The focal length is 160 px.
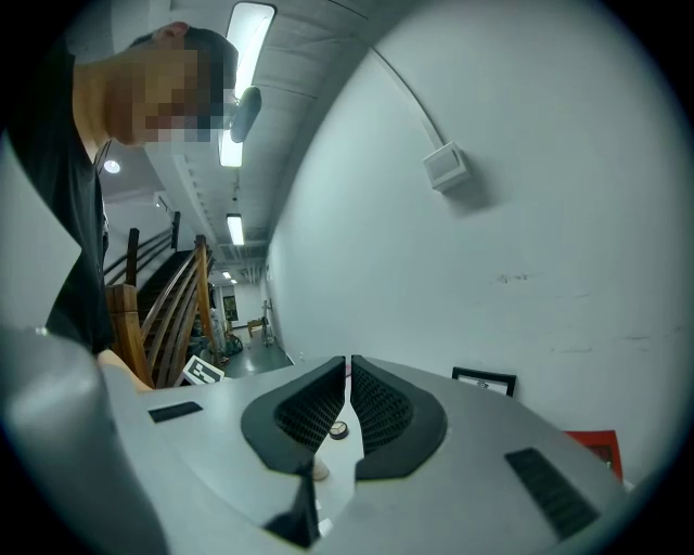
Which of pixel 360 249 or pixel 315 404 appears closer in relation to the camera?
pixel 315 404

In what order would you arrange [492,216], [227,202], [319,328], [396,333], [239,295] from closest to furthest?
[492,216], [396,333], [319,328], [227,202], [239,295]

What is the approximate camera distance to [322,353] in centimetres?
113.2

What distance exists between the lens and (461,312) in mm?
335

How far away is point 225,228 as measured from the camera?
2.60m

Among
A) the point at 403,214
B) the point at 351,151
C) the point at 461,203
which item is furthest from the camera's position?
the point at 351,151

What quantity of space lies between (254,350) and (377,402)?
13.367 feet

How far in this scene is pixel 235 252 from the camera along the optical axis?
132.22 inches

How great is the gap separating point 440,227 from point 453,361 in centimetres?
34.2

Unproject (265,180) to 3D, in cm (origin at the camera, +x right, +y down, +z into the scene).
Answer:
(-102.5, -121.6, 176.6)

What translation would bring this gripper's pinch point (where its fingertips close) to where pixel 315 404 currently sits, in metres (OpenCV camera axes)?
(-0.010, 0.016, -0.033)

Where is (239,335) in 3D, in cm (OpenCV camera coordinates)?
(-277.7, 151.6, 366.6)

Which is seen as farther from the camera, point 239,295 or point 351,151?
point 239,295

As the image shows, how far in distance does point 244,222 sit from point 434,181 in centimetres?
319.4

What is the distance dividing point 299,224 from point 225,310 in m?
3.76

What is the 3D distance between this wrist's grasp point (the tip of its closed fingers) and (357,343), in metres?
0.68

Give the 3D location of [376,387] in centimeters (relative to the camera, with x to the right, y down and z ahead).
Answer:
(1.6, 5.9, 7.7)

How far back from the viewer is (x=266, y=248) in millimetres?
3510

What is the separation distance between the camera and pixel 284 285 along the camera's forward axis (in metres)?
2.05

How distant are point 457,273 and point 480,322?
0.12 m

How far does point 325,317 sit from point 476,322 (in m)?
0.83

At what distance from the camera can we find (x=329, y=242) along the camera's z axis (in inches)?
34.26

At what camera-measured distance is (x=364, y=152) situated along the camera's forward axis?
0.55m

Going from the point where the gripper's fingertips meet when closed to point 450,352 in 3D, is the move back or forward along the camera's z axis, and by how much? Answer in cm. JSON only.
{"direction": "forward", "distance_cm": 25.0}

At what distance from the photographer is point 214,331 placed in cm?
229.8

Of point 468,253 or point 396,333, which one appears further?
point 396,333

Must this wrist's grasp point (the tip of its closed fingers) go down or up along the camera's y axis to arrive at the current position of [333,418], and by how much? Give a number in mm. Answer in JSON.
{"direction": "down", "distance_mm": 39}
